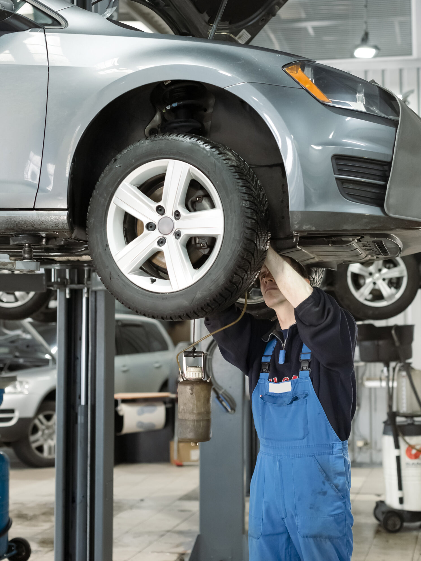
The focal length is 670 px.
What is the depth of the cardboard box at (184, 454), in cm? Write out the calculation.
Endpoints: (169, 452), (199, 452)
Actual size ≈ 33.5 cm
Apparent size = 199 - 169 = 30 px
Depth = focal length · actual size / apparent size = 670 · 33.5 / 30 = 748.2 cm
